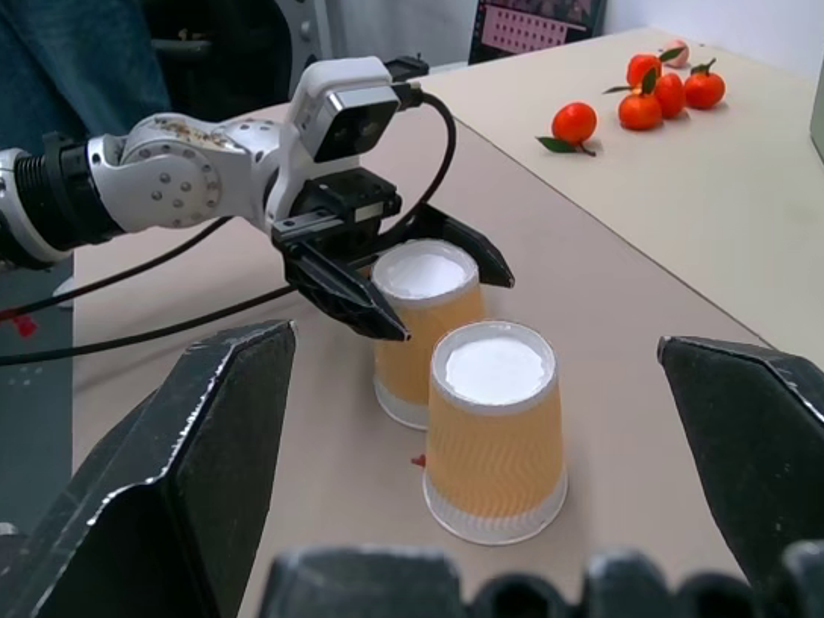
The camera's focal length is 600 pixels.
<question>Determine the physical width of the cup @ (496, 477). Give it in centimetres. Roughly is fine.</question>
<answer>6 cm</answer>
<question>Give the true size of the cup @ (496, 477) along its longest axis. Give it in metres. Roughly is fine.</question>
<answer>0.10 m</answer>
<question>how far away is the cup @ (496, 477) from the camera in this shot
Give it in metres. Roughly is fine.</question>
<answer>0.26 m</answer>
